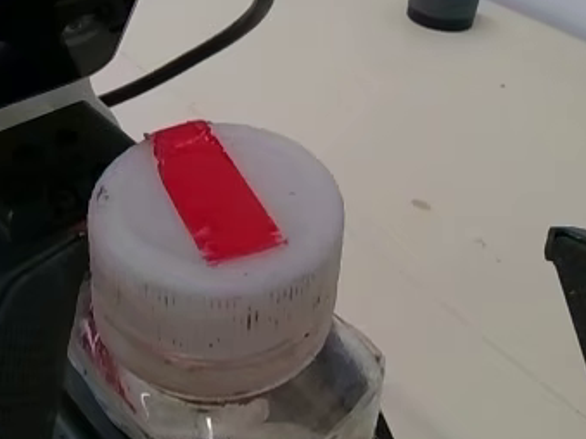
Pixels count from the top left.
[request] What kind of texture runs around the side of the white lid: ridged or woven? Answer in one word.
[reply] Ridged
[request] How far would I have to move to get from the cap seen at (215, 251) to the spot at (471, 318) in a straight line?
[reply] 28 cm.
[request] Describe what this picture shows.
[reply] A close-up of a clear container with a white cap marked by a red strip, next to black gripper parts, above a pale surface with a dark object at the top.
[request] Please report the distance between the lens and the cap seen at (215, 251).
[reply] 10 cm.
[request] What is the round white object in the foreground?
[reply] It is a screw cap on a clear container.
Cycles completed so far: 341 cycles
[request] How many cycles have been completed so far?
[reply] 341 cycles
